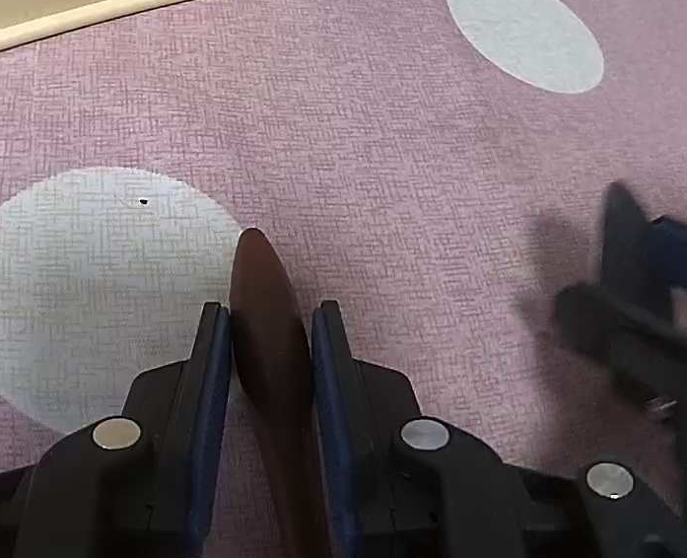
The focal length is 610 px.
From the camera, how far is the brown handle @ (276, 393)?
11.9 centimetres
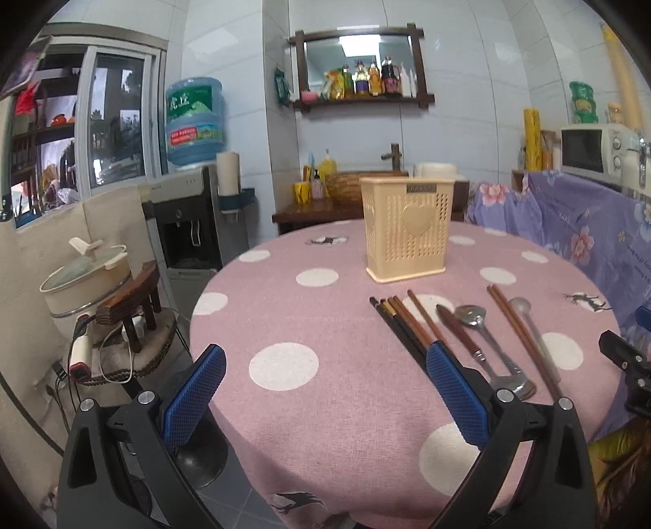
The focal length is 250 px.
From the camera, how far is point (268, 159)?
99.1 centimetres
